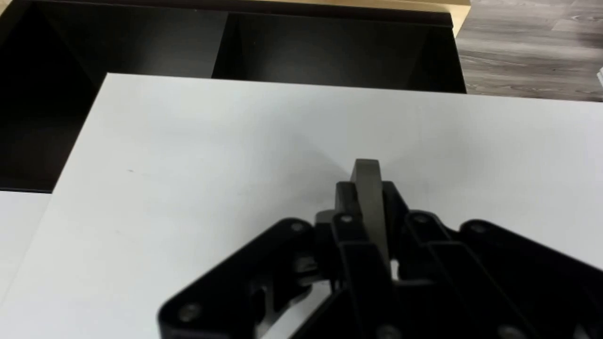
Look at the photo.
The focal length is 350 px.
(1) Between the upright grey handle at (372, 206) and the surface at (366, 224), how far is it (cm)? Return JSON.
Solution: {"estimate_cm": 1.0}
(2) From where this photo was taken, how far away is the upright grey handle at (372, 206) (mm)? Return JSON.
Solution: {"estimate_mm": 150}
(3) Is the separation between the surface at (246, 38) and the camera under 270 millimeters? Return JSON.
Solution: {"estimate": false}
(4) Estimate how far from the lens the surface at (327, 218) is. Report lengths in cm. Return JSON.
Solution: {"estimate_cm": 14.9}
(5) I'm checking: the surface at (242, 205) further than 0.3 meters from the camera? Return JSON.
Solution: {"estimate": false}
